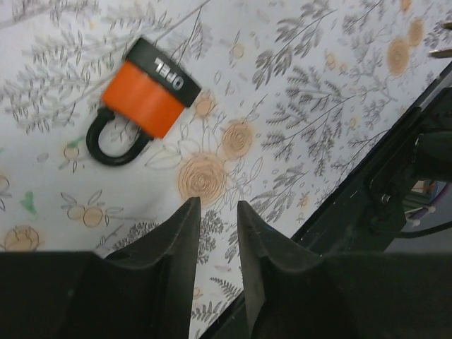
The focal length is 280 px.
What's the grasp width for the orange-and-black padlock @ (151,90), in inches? Approx. 1.6 in
